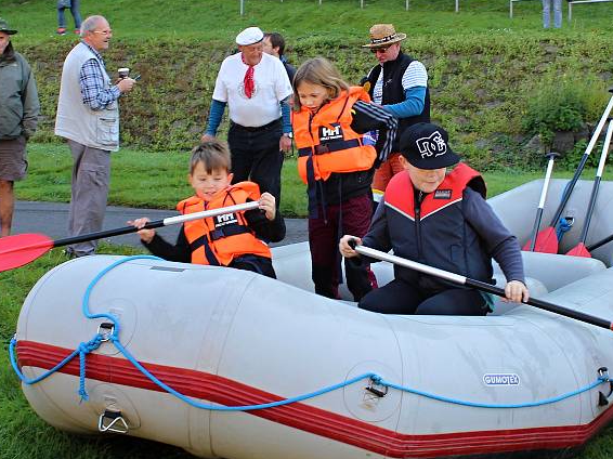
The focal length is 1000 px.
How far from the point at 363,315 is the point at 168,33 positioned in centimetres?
1589

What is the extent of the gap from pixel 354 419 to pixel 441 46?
11.8m

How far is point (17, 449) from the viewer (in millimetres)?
4416

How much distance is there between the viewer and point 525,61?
14.0 m

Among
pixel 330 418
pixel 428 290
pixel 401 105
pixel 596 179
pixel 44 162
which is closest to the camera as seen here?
pixel 330 418

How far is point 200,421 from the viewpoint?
3813 mm

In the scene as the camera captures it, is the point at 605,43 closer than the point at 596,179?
No

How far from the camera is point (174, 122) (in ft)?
52.2

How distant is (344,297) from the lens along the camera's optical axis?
19.5 feet

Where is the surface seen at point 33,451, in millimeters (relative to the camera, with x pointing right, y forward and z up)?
(-1183, 4386, -963)

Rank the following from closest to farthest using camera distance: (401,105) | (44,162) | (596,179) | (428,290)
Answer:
(428,290), (401,105), (596,179), (44,162)

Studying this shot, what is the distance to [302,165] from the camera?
5806mm

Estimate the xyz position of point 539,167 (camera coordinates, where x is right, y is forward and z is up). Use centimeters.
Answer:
(285, 1206, 76)

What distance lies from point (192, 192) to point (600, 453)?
7014 mm

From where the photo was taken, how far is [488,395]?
157 inches

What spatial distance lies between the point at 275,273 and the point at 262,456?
6.79 ft

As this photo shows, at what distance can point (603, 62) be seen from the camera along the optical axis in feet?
44.2

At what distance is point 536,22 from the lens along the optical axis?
16164mm

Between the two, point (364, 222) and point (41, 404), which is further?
point (364, 222)

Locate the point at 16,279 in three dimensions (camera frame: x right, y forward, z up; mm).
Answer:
(-2020, 7055, -351)

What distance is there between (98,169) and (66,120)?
0.41 meters

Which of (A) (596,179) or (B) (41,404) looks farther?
(A) (596,179)

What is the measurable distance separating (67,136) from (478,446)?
429cm
